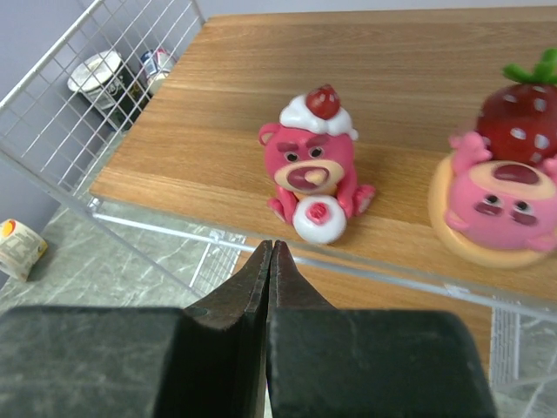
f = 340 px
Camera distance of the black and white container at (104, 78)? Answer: 556 millimeters
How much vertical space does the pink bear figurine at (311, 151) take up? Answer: 63 millimeters
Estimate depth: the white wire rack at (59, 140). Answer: 593 millimeters
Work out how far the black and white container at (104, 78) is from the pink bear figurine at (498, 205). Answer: 612 millimeters
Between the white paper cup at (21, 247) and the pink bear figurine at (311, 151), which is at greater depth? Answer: The white paper cup
